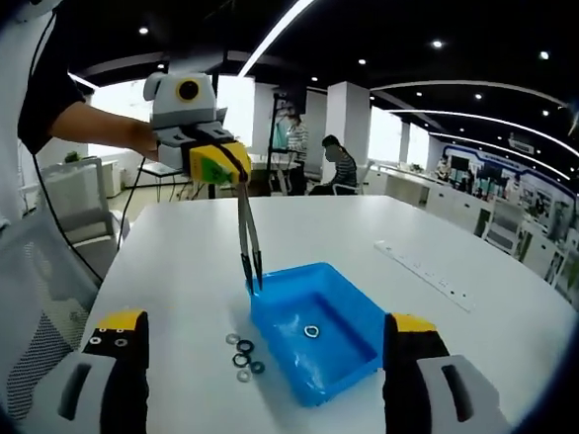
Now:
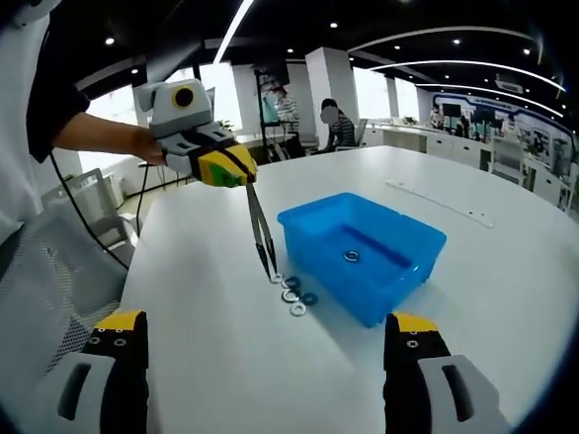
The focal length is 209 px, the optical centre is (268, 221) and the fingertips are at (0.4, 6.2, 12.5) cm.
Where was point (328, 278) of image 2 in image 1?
[280, 351]
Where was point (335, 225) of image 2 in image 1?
[306, 293]
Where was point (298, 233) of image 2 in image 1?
[265, 300]
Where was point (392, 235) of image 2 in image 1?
[359, 318]
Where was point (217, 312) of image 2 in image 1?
[171, 356]
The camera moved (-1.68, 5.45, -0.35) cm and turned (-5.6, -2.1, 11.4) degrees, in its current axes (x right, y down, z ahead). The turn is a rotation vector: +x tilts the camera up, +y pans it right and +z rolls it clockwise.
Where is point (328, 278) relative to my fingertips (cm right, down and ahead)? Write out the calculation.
Same point in image 1: (280, 351)
Lens distortion: too large to triangulate
Depth ≈ 19.1 cm
Right of the camera ≈ 5.8 cm
Down from the camera ≈ 5.5 cm
From the fingertips = (right, down, depth) − fingertips = (5.8, 5.5, 19.1) − (0.4, 6.2, 12.5) = (5.4, -0.7, 6.6) cm
If I closed now, would that point be between the fingertips? no
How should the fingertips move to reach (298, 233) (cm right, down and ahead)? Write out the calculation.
Same point in image 1: (265, 300)
Lens distortion: too large to triangulate
Depth ≈ 21.9 cm
Right of the camera = (x − centre x) × depth ÷ focal length = (298 − 268) × 21.9 ÷ 209 = 3.1 cm
Down from the camera = (y − centre y) × depth ÷ focal length = (233 − 221) × 21.9 ÷ 209 = 1.3 cm
From the fingertips = (right, down, depth) − fingertips = (3.1, 1.3, 21.9) − (0.4, 6.2, 12.5) = (2.7, -4.9, 9.4) cm
If I closed now, would that point be between the fingertips? no
